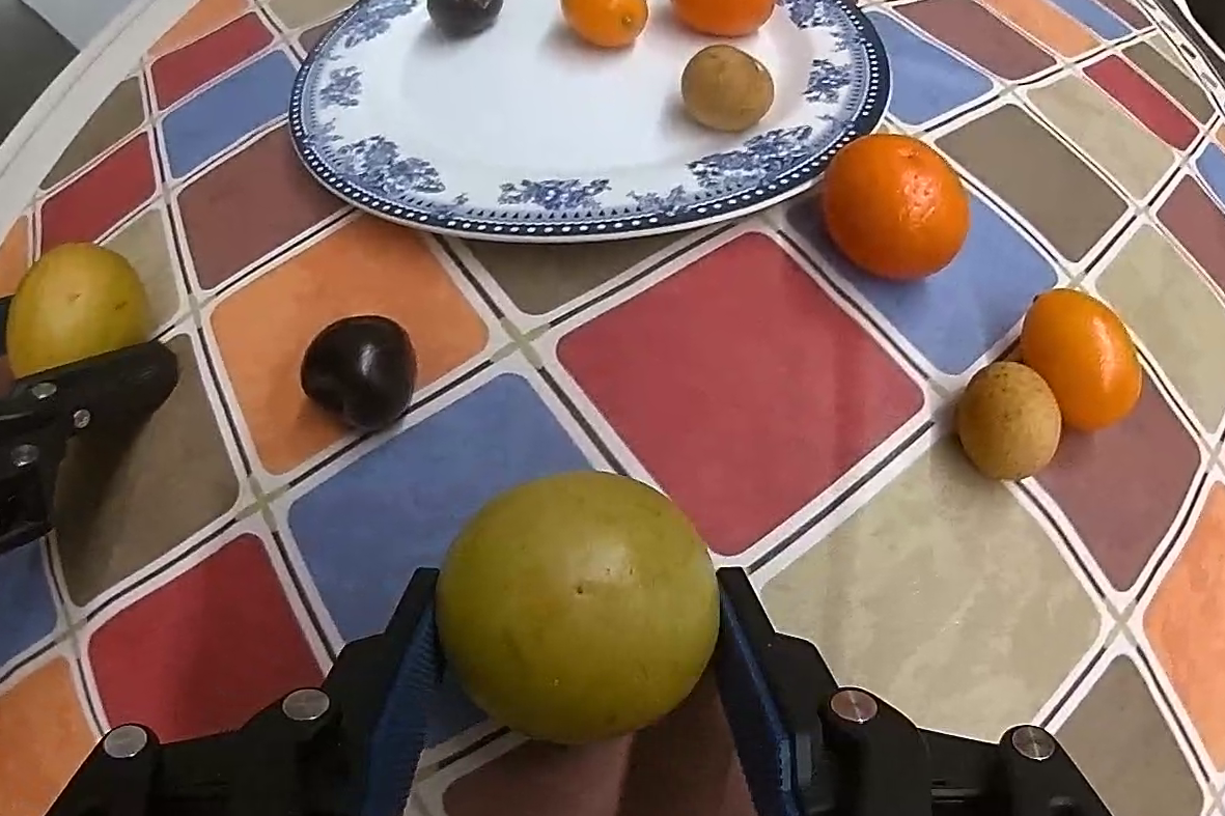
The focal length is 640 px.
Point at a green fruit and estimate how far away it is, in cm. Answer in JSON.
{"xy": [577, 597], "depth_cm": 9.2}
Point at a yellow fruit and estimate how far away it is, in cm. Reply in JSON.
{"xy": [81, 303], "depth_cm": 13.1}
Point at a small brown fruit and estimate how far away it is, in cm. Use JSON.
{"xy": [726, 87], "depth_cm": 16.0}
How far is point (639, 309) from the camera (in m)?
0.157
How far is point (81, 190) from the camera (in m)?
0.217
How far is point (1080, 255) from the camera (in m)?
0.157
